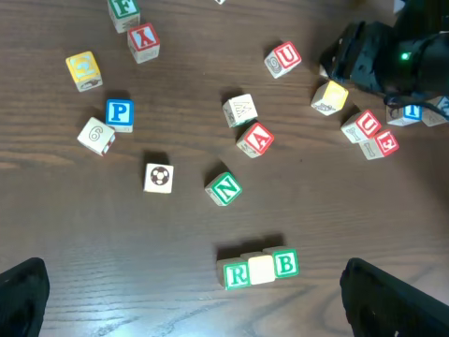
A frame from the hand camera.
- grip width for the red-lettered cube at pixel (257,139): 39 millimeters
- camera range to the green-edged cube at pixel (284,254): 356 millimeters
